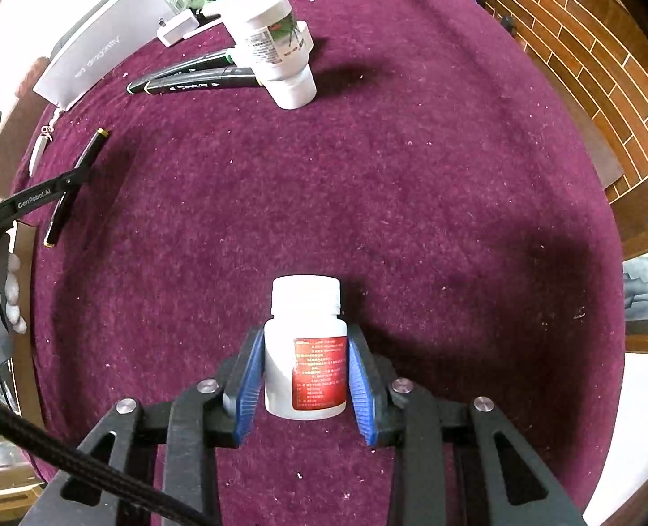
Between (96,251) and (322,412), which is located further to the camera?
(96,251)

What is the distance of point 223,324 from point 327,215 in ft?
0.27

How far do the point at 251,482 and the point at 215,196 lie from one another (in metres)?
0.18

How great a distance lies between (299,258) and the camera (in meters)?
0.14

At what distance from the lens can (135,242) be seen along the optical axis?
0.17 meters

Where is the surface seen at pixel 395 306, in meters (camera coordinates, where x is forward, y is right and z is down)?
(0.126, 0.034, 0.020)

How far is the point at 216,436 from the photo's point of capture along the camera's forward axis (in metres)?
0.06

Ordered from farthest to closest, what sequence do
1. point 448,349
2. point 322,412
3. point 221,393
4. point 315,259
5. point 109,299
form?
point 109,299
point 315,259
point 448,349
point 322,412
point 221,393

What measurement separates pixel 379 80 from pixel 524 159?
0.343 ft

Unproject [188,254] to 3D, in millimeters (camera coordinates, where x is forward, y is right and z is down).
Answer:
(155, -83, -5)

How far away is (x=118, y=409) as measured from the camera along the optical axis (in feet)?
0.18

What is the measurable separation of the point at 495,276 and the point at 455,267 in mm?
23

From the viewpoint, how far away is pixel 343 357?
0.10 metres

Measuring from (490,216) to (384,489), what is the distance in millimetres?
154

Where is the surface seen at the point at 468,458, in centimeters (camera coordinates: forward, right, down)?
(5.5, 4.2, 5.4)

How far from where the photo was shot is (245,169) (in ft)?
0.52

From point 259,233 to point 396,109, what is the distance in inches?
4.37

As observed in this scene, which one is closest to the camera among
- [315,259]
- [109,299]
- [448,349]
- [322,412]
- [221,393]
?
[221,393]

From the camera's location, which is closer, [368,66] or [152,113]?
[368,66]

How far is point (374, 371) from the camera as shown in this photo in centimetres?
8.6

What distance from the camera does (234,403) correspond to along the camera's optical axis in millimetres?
70

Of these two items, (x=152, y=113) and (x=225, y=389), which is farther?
(x=152, y=113)

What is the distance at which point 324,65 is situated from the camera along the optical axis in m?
0.16
